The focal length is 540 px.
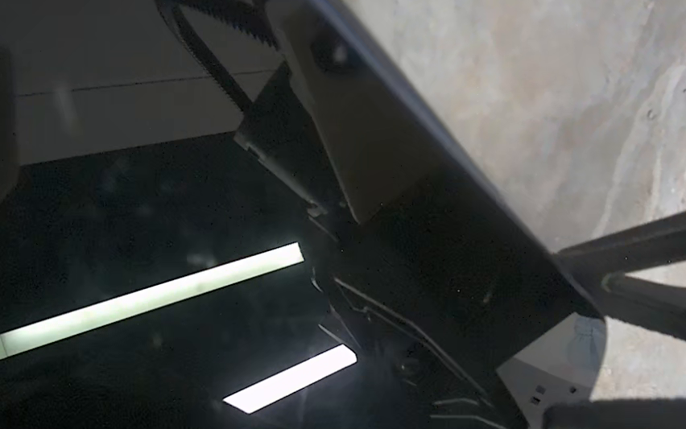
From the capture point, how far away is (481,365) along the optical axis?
4.22 inches

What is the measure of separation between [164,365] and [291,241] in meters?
0.025

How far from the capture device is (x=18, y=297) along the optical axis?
63mm

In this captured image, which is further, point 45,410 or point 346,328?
point 346,328

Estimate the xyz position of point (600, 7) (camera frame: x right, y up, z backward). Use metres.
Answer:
(0.068, 0.050, -0.143)

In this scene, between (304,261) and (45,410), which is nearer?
(45,410)

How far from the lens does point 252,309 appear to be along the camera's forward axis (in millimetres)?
82

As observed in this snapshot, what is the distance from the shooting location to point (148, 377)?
2.88 inches

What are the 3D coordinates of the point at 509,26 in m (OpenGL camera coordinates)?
(0.036, 0.037, -0.119)

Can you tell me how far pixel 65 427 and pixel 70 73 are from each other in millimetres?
40

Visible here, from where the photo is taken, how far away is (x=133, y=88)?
0.069 metres

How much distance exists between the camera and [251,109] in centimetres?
7.9

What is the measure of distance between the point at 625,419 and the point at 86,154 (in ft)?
0.324

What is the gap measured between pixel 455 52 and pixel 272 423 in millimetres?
74

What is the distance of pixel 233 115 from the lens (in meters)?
0.077

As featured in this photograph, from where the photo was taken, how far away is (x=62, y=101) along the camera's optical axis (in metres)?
0.065

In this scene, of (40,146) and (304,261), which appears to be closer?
(40,146)

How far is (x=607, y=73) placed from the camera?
151 mm

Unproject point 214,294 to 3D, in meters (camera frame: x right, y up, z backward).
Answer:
(-0.018, -0.011, -0.078)

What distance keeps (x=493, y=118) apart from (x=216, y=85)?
0.219ft

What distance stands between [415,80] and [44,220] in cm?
6.6
